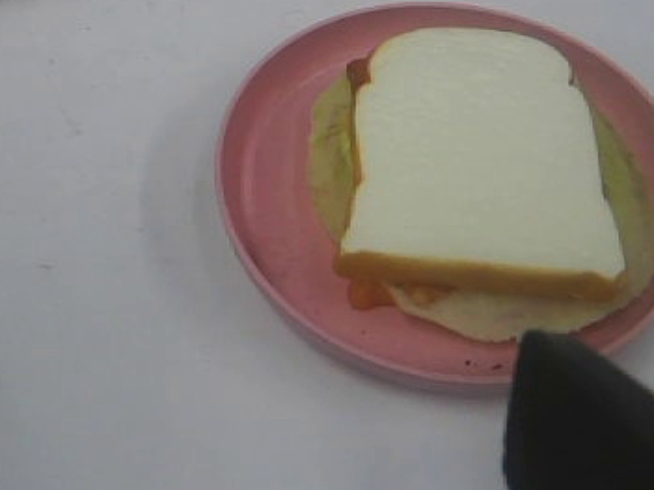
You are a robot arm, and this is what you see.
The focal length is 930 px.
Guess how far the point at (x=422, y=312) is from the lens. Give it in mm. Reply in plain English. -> Estimated at 384mm.
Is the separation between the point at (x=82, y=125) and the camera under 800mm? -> yes
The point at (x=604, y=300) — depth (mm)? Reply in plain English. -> 378mm or so.
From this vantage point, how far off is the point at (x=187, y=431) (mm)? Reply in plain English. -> Maybe 369mm.
